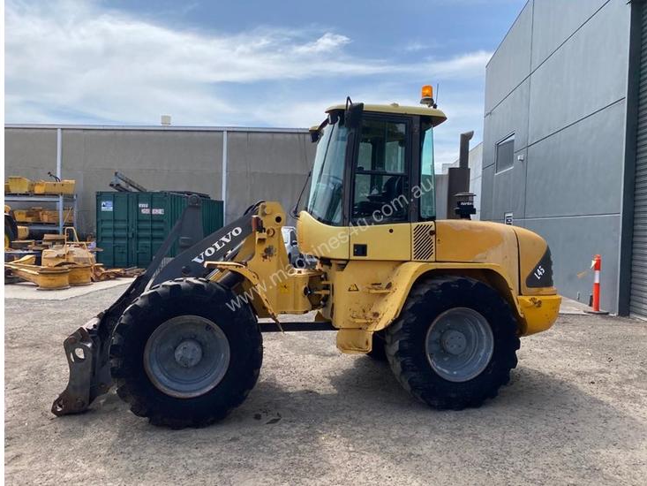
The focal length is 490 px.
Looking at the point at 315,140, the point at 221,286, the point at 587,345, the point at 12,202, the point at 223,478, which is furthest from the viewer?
the point at 12,202

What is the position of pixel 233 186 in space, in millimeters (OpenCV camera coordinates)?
(-4079, -2582, 22323)

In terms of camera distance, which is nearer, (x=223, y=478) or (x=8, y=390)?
(x=223, y=478)

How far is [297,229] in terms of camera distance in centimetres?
558

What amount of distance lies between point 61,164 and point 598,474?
23654 millimetres

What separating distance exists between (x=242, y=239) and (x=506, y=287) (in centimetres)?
277

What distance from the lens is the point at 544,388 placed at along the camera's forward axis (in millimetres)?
5511

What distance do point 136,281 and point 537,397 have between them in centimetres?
445

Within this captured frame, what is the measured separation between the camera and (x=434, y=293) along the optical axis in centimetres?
472

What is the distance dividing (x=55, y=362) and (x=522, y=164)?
13.6 metres

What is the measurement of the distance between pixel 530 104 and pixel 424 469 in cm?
1348

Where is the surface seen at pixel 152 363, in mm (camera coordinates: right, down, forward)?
(-1496, 1053, 4312)

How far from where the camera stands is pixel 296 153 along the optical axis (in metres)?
22.3

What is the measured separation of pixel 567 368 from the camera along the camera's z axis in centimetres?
628

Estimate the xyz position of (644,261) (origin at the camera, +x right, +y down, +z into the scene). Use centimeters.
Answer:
(603, 36, 917)

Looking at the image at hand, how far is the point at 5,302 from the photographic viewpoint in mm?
10317

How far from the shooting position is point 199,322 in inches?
175

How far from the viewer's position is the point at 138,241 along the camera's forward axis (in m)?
17.2

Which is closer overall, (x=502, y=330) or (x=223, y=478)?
(x=223, y=478)

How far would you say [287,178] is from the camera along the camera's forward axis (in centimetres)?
2239

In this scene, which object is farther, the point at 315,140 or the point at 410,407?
the point at 315,140

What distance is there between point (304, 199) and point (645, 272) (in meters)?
7.21

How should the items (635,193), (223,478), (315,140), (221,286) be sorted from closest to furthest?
1. (223,478)
2. (221,286)
3. (315,140)
4. (635,193)
